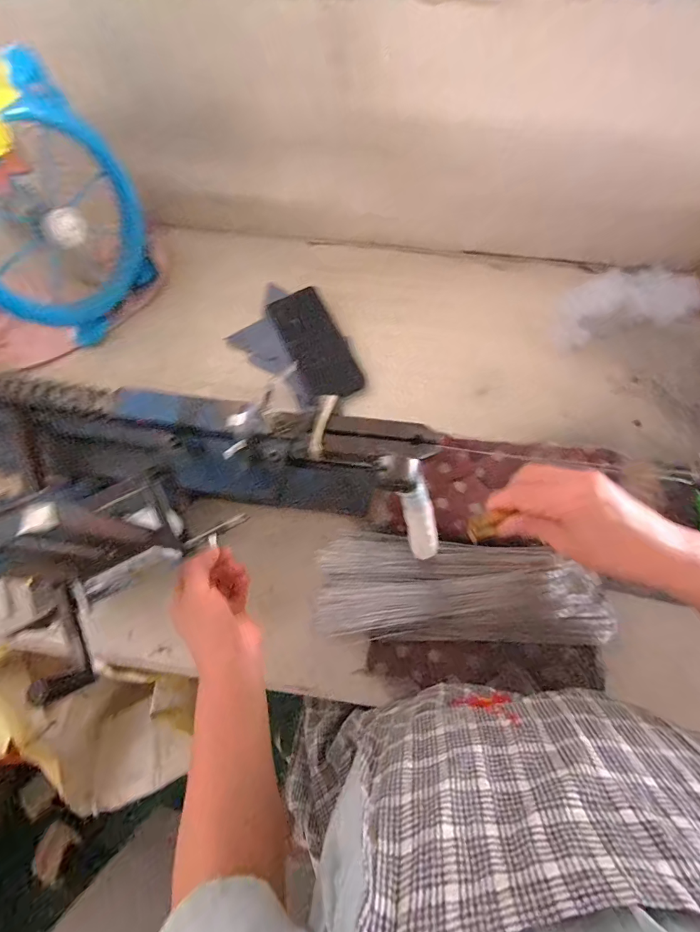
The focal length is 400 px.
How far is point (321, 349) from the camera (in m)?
0.533
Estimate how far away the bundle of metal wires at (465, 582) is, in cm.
43.4
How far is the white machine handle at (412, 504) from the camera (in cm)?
37.7
